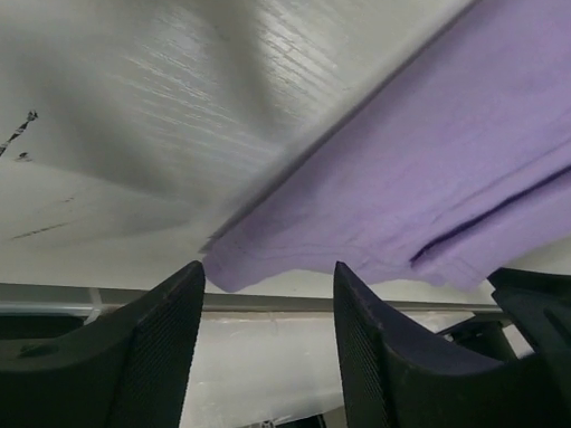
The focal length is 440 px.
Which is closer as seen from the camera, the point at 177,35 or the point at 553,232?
the point at 177,35

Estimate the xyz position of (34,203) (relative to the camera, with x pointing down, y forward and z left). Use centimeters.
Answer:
(-0.3, 13.1, 7.6)

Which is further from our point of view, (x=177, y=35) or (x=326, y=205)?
(x=326, y=205)

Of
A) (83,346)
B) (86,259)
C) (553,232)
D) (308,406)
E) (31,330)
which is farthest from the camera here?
(308,406)

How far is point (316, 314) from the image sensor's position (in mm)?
298

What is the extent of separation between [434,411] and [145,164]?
107 millimetres

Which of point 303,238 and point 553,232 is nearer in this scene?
point 303,238

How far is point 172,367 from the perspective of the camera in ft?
0.35

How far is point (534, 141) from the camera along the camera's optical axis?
191 millimetres

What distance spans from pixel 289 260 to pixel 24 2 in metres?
0.15

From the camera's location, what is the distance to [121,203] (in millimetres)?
144

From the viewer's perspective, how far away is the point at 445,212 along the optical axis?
0.23 metres

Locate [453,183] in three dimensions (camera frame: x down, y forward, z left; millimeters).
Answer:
(-14, 203, -77)

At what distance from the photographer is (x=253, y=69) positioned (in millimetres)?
113

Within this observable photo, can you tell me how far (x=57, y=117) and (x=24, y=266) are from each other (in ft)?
0.25

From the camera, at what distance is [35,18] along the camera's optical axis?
0.09 metres

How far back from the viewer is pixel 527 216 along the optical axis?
0.24 metres

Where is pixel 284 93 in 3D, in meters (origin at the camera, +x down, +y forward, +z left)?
(-0.034, 0.123, 0.000)

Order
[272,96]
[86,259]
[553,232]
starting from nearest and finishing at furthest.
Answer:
1. [272,96]
2. [86,259]
3. [553,232]

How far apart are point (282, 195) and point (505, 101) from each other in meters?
0.09

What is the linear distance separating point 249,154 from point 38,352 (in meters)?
0.09

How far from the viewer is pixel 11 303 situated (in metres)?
0.17

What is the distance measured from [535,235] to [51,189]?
0.28 metres
